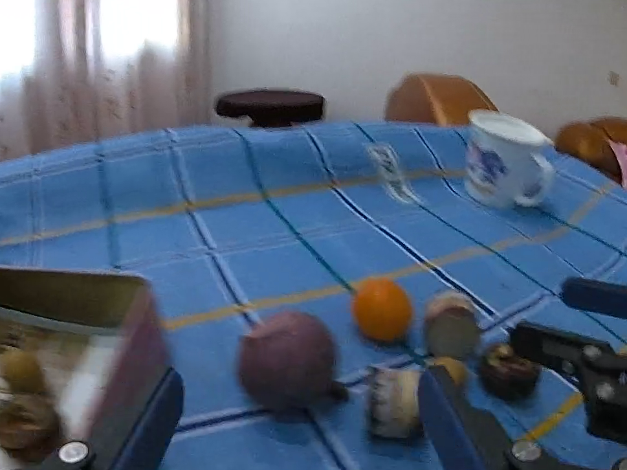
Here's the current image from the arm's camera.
**Question:** The yellow-green fruit @ (20, 368) and the small purple fruit @ (286, 357): distance?
A) 14.0cm B) 6.9cm C) 9.8cm
**Answer:** A) 14.0cm

**Question:** What's the camera depth reading for the yellow-green fruit @ (20, 368)?
A) 8.5cm B) 31.5cm C) 16.4cm D) 4.4cm
**Answer:** C) 16.4cm

**Question:** Would the small purple fruit @ (286, 357) make it through a 2.2cm-wide passage?
A) Yes B) No
**Answer:** B) No

**Question:** Estimate the camera's range to the small purple fruit @ (286, 357).
A) 16.6cm B) 4.0cm C) 8.1cm D) 1.9cm
**Answer:** A) 16.6cm

